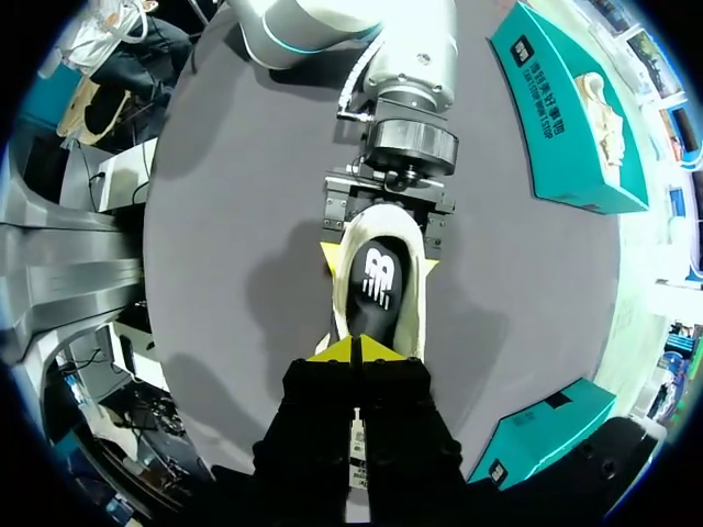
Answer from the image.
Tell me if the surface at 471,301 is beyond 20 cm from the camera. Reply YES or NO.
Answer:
YES
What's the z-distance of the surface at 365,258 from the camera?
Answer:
about 23.1 cm
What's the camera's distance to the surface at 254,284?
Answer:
about 26.8 cm
